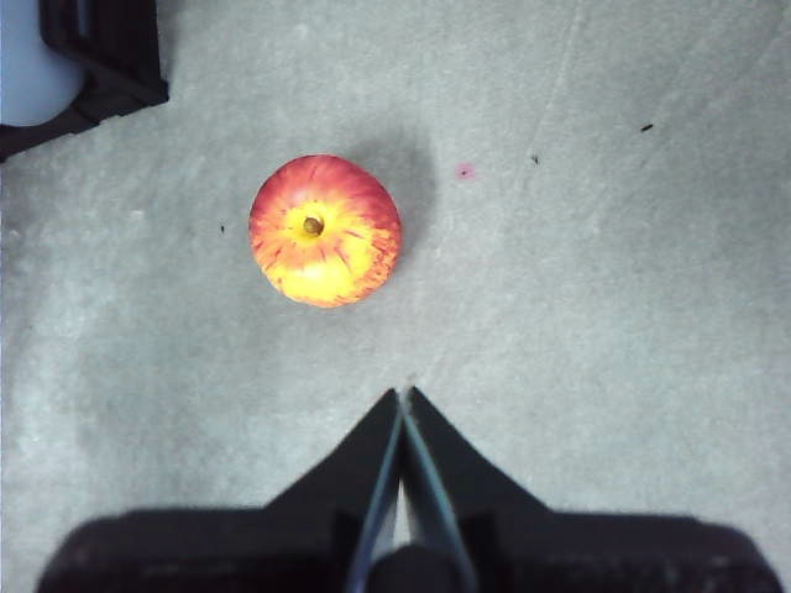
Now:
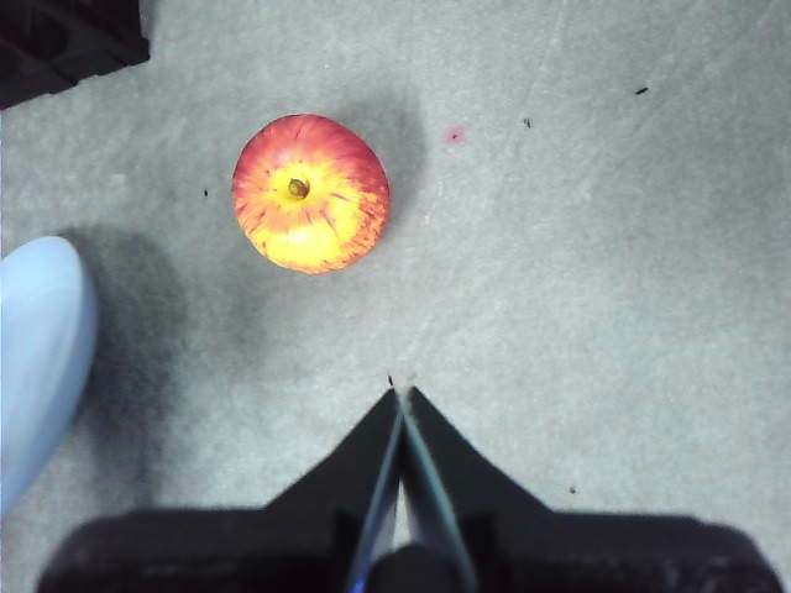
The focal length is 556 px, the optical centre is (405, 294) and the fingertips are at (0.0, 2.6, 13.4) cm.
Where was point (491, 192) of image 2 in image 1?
[500, 226]
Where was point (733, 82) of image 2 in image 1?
[737, 118]
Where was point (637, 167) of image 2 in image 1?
[644, 201]
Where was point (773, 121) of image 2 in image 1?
[777, 156]
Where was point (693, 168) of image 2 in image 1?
[700, 202]
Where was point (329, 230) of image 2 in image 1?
[343, 266]
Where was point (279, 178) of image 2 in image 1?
[295, 216]
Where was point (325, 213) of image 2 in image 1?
[339, 250]
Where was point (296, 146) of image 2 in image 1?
[310, 186]
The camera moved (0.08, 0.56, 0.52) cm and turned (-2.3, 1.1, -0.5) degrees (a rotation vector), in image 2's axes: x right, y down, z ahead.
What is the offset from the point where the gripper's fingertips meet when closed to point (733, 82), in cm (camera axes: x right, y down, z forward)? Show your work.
Match in image 1: (737, 118)
Lens distortion: small
Corrected for the turn = (737, 118) rotated by (2.3, -1.1, 0.5) degrees = (729, 98)
Shift in y = 98 - 82 = 16 px
Pixels from centre = 98 - 294 = -196 px
Depth = (focal length · move down - pixels from centre · move ahead) / shift = (556 · 0.56 - (-196) · 0.52) / 16 = (311.36 - (-101.92)) / 16 = 413.28 / 16 = 25.8 cm
Right of the camera = (x - centre x) · depth / focal length = (733 - 405) · 25.8 / 556 = 15.2 cm
Down from the camera = (y - centre y) · depth / focal length = (82 - 294) · 25.8 / 556 = -9.8 cm
From the fingertips = (right, down, depth) - fingertips = (15.2, -9.8, 25.8) - (0.0, 2.6, 13.4) = (15.2, -12.4, 12.4) cm
Between the fingers? no
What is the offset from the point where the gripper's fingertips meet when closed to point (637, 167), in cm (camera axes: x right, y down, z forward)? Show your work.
Match in image 1: (644, 201)
Lens distortion: small
Corrected for the turn = (644, 201) rotated by (2.3, -1.1, 0.5) degrees = (634, 181)
Shift in y = 181 - 167 = 14 px
Pixels from centre = 181 - 294 = -113 px
Depth = (focal length · move down - pixels from centre · move ahead) / shift = (556 · 0.56 - (-113) · 0.52) / 14 = (311.36 - (-58.76)) / 14 = 370.12 / 14 = 26.4 cm
Right of the camera = (x - centre x) · depth / focal length = (637 - 405) · 26.4 / 556 = 11.0 cm
Down from the camera = (y - centre y) · depth / focal length = (167 - 294) · 26.4 / 556 = -6.0 cm
From the fingertips = (right, down, depth) - fingertips = (11.0, -6.0, 26.4) - (0.0, 2.6, 13.4) = (11.0, -8.6, 13.0) cm
Between the fingers? no
